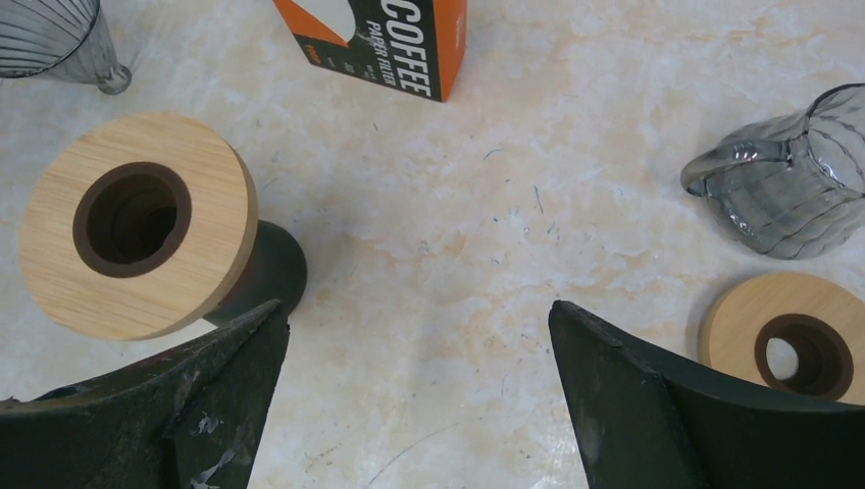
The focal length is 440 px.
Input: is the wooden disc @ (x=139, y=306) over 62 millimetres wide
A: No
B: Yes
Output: B
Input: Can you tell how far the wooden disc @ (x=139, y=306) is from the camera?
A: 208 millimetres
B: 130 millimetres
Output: A
